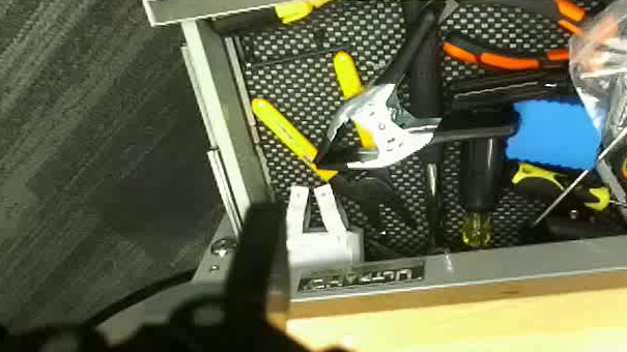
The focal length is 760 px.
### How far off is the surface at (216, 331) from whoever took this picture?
I'd estimate 10.7cm.

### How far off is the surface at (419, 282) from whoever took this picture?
I'd estimate 53.7cm.

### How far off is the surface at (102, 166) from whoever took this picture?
I'd estimate 174.9cm.

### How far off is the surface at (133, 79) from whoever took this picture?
I'd estimate 164.1cm.

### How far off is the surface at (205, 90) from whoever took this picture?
I'd estimate 54.5cm.

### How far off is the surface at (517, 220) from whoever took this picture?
I'd estimate 60.0cm.

